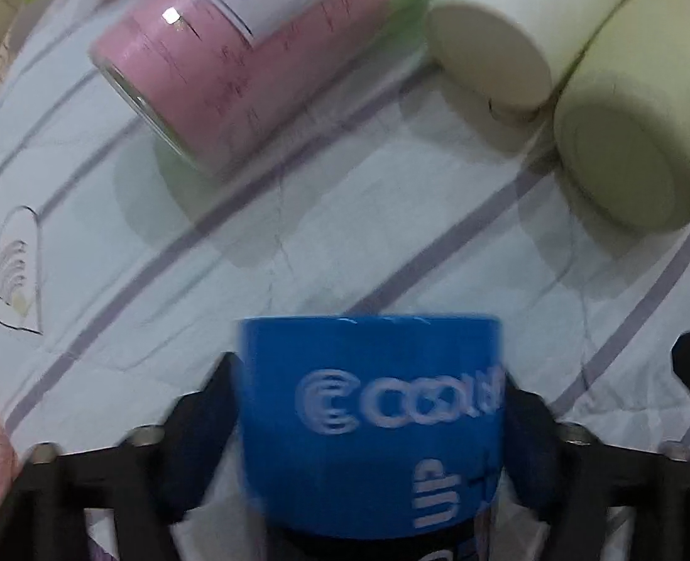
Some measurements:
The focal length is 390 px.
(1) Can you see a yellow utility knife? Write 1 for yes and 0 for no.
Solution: 0
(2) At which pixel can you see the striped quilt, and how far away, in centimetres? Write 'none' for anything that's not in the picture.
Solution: (303, 252), 12.9 cm
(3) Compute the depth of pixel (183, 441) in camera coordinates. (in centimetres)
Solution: 7.5
